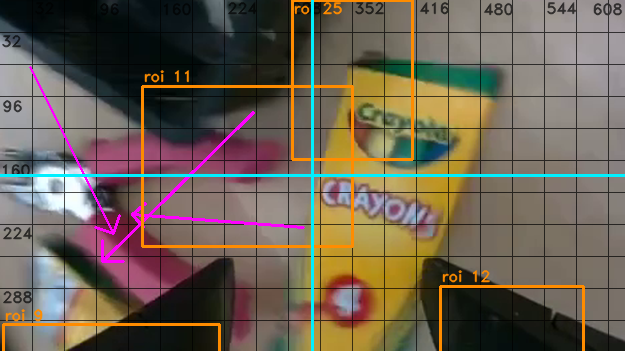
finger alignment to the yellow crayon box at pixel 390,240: Right 1.8 centimeters / up 0.2 centimeters
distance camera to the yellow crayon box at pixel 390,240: 12.1 centimeters
